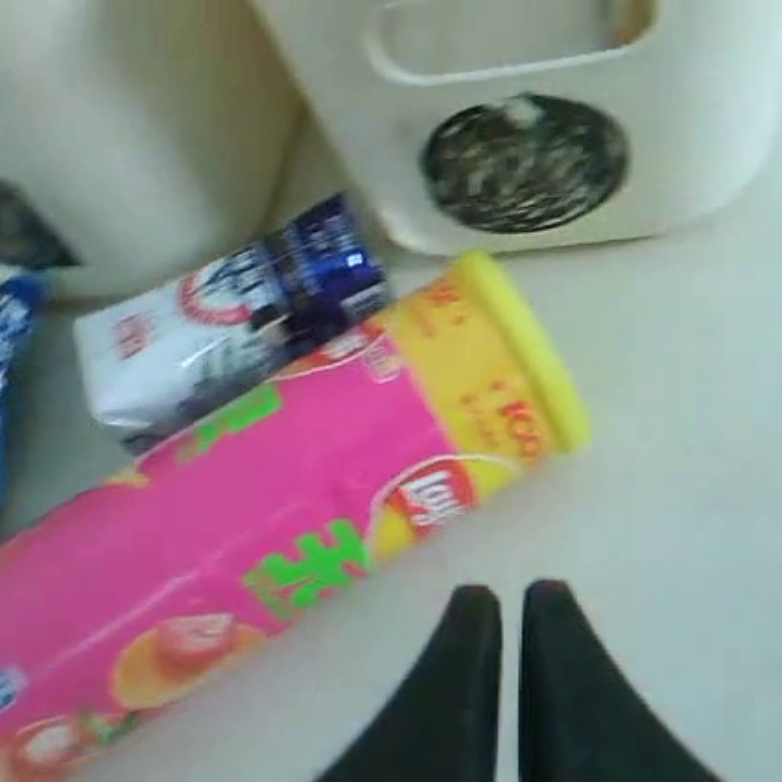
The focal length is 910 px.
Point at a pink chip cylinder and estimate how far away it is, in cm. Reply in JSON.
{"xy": [203, 574], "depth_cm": 25.4}
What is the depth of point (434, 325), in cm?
26.4
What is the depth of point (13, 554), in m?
0.265
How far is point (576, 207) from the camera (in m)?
0.326
